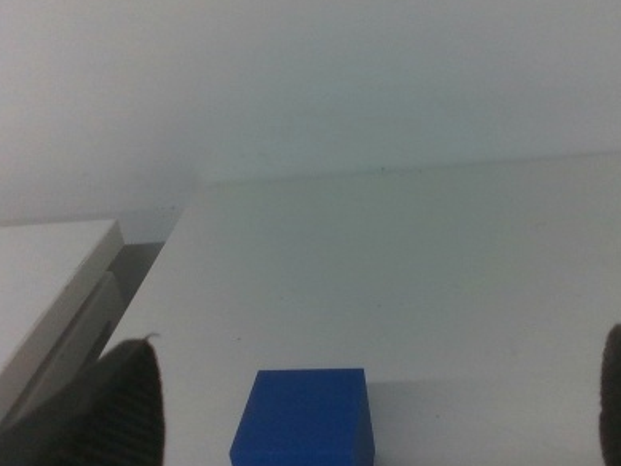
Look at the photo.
To grasp the blue cube at <302, 441>, the jaws have to slide left.
The blue cube at <302, 441> appears at a camera distance of 30 cm.
